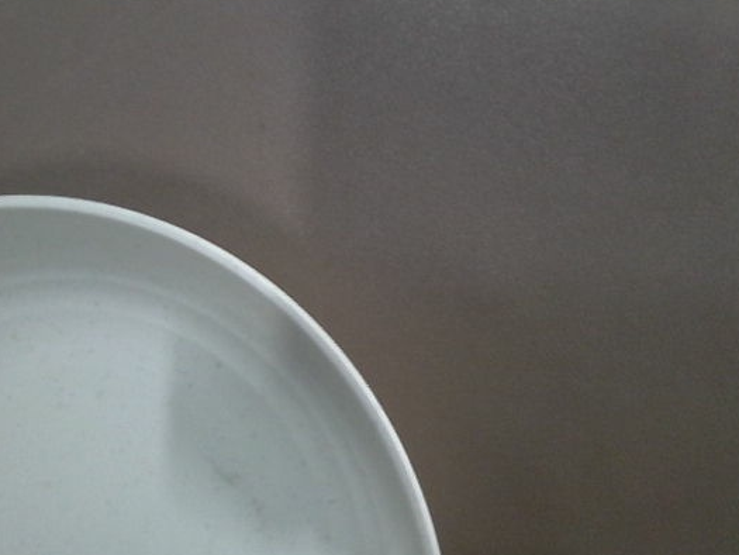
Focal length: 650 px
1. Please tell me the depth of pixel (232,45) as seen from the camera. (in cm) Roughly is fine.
Approximately 17 cm
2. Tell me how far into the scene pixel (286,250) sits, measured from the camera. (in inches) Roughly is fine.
Approximately 7 in
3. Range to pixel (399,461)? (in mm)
Approximately 158 mm
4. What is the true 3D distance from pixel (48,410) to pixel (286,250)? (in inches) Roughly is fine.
Approximately 3 in
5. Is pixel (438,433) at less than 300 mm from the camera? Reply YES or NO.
YES
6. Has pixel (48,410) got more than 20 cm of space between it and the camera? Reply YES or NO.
NO
